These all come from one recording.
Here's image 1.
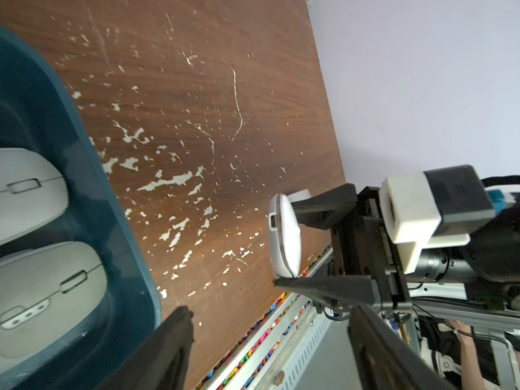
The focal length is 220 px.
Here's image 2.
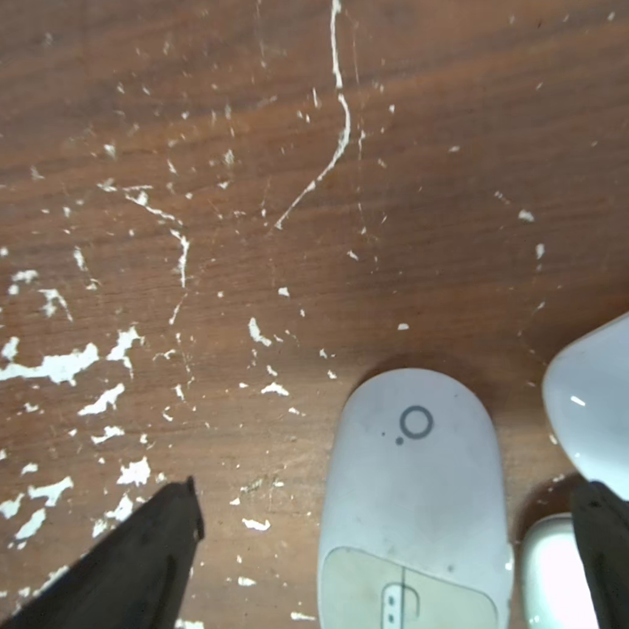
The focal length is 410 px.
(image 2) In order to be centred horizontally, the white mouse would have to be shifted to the left.
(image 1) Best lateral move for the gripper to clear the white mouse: right.
